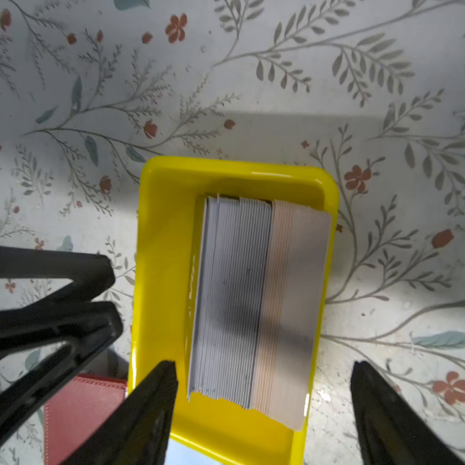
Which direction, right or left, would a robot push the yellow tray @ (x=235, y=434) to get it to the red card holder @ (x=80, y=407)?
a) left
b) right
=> a) left
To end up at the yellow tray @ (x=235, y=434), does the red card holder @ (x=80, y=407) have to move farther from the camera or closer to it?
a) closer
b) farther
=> a) closer
